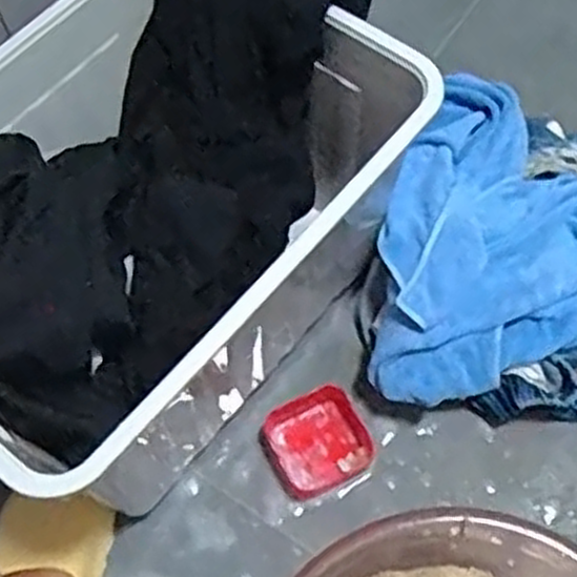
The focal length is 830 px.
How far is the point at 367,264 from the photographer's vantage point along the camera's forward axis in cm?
85.8

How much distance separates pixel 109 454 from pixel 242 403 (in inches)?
11.85

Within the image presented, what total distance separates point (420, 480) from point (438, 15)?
0.571 meters

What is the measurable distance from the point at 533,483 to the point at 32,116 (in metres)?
0.574

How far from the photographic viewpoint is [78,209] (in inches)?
23.94

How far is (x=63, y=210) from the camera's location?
59.9 cm

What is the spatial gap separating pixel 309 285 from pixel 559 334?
24.5 cm

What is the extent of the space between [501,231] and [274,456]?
0.987 ft

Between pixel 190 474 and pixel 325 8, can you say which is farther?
pixel 190 474

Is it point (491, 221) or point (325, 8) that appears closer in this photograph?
point (325, 8)

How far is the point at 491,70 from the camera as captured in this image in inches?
38.69

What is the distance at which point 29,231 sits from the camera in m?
0.588

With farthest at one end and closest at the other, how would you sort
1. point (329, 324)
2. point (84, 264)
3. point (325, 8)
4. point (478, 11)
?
point (478, 11), point (329, 324), point (325, 8), point (84, 264)

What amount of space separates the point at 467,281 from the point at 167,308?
0.271 m

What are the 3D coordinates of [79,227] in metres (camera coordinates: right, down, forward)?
(-0.154, -0.045, 0.606)

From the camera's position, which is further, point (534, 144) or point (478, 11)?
point (478, 11)

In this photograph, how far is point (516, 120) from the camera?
87.5cm

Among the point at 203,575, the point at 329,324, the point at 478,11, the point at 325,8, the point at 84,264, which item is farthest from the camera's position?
the point at 478,11

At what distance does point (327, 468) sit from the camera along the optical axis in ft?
2.636

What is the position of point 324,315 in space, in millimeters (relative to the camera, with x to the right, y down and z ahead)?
(37, 28, 855)

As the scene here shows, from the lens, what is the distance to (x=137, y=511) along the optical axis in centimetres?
78.2

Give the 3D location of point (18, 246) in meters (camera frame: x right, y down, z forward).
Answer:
(-0.193, -0.030, 0.588)

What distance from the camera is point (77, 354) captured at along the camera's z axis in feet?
2.034
